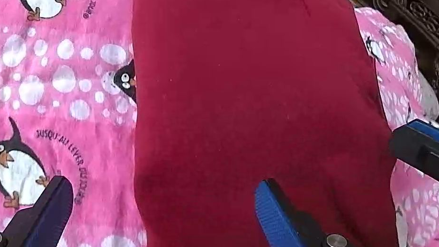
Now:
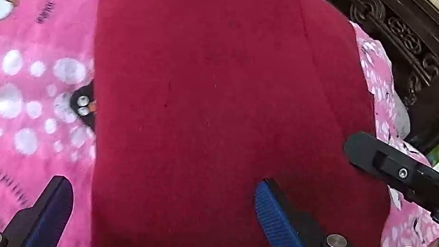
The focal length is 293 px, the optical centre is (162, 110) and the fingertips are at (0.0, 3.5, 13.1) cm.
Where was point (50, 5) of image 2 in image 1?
[93, 4]
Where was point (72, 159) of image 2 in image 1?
[118, 122]
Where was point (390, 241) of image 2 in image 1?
[411, 202]
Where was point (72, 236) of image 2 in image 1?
[119, 182]
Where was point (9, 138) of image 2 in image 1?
[65, 108]
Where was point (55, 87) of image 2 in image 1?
[101, 67]
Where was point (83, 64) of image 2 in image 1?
[123, 49]
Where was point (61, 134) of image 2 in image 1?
[108, 103]
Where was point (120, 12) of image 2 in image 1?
[150, 10]
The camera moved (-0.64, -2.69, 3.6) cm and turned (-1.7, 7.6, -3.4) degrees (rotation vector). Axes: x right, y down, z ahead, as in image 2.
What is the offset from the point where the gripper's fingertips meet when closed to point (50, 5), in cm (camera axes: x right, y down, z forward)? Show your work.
In image 1: (93, 4)
Lens distortion: noticeable, but triangulation still works here
Corrected for the turn = (93, 4) rotated by (1.7, -7.6, 3.4) degrees = (56, -16)
Shift in y = -16 - 5 = -21 px
Pixels from centre = -16 - 110 = -126 px
Depth = (focal length * move down - pixels from centre * move ahead) / shift = (293 * (-2.69) - (-126) * 3.6) / (-21) = (-788.17 - (-453.6)) / (-21) = -334.57 / (-21) = 15.9 cm
Right of the camera ≈ -6.7 cm
Down from the camera ≈ -6.3 cm
Offset = (right, down, depth) - fingertips = (-6.7, -6.3, 15.9) - (0.0, 3.5, 13.1) = (-6.7, -9.8, 2.8) cm
Between the fingers? no
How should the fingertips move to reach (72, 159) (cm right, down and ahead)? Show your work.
In image 1: (118, 122)
Lens distortion: small
Corrected for the turn = (118, 122) rotated by (1.7, -7.6, 3.4) degrees = (77, 110)
Shift in y = 110 - 159 = -49 px
Pixels from centre = 110 - 110 = 0 px
Depth = (focal length * move down - pixels from centre * move ahead) / shift = (293 * (-2.69) - 0 * 3.6) / (-49) = (-788.17 - 0) / (-49) = -788.17 / (-49) = 16.1 cm
Right of the camera ≈ -5.2 cm
Down from the camera ≈ 2.8 cm
Offset = (right, down, depth) - fingertips = (-5.2, 2.8, 16.1) - (0.0, 3.5, 13.1) = (-5.2, -0.7, 3.0) cm
Between the fingers? no
